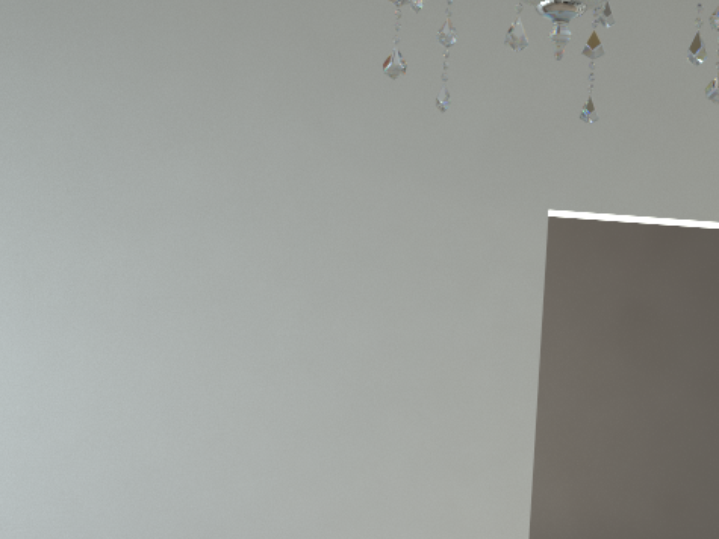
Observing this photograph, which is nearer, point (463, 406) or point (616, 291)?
point (463, 406)

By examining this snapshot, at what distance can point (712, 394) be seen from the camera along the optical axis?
543 cm

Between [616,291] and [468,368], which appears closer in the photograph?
[468,368]

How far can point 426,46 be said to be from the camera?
144 inches

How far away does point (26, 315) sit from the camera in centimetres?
343

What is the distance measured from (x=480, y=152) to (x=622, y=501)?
219 centimetres

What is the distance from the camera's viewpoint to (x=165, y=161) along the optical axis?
3522 millimetres

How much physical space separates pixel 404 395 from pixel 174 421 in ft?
2.01

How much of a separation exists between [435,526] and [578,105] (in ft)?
3.90

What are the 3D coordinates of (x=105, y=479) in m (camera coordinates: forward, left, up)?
(3.43, 0.66, -0.55)

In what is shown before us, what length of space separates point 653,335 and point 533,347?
74.3 inches

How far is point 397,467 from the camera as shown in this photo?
11.7ft

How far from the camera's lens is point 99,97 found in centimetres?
351

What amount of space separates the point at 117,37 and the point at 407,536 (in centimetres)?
153

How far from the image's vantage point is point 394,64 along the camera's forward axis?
165 centimetres

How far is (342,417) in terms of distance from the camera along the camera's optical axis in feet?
11.6

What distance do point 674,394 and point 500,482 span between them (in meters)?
1.99

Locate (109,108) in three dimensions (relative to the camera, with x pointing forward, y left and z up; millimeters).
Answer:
(3508, 656, 425)

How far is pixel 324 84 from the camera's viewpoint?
142 inches

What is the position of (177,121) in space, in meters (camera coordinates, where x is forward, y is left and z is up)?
(3.53, 0.48, 0.39)
